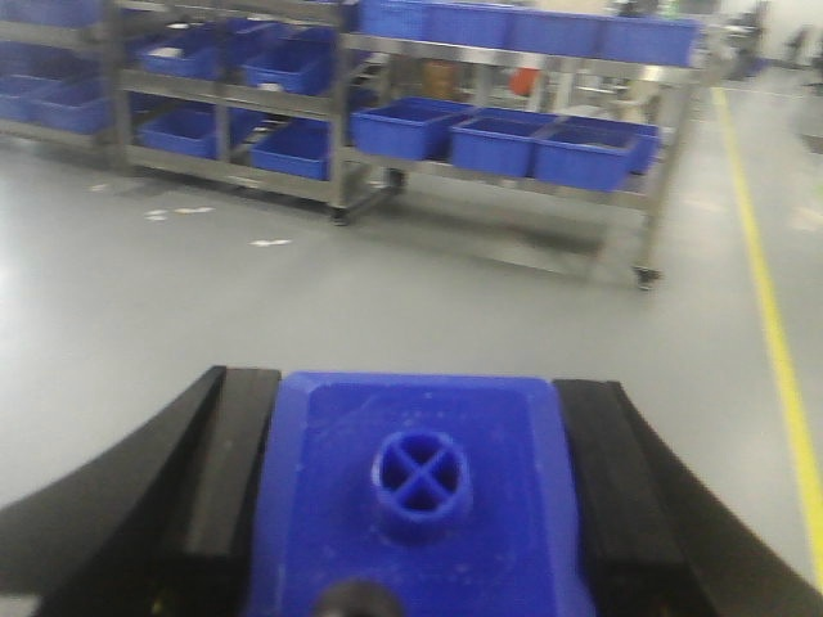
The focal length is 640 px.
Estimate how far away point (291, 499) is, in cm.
8.6
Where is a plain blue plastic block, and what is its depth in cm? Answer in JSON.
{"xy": [427, 487], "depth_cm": 8.4}
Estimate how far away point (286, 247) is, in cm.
266.6
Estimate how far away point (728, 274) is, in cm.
236.6
